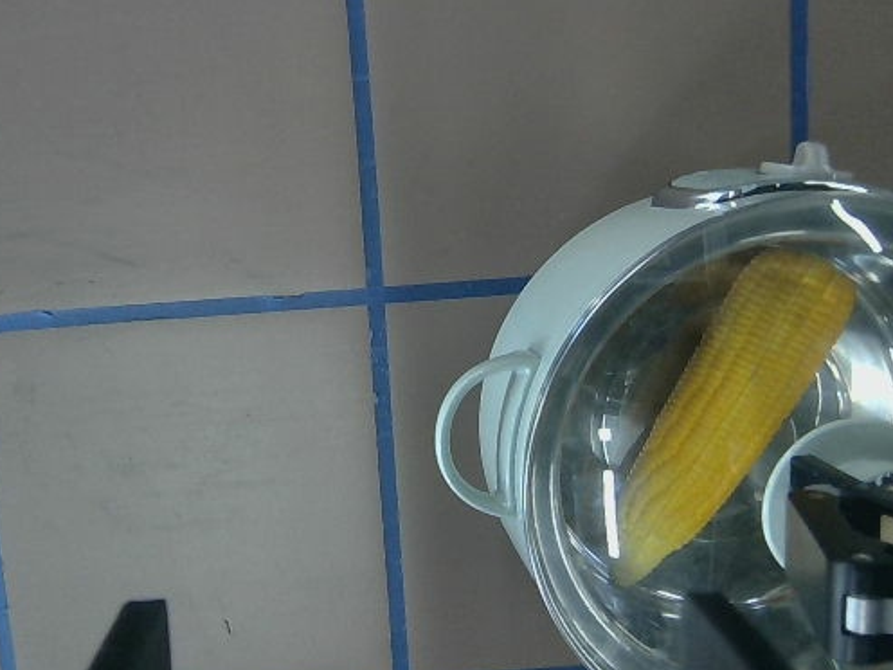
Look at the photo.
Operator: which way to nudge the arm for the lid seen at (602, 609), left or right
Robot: Right.
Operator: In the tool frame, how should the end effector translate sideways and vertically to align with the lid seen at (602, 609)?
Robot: Move 3.9in right and 3.7in down.
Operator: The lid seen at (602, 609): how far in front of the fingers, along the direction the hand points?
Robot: Still 7.9in.
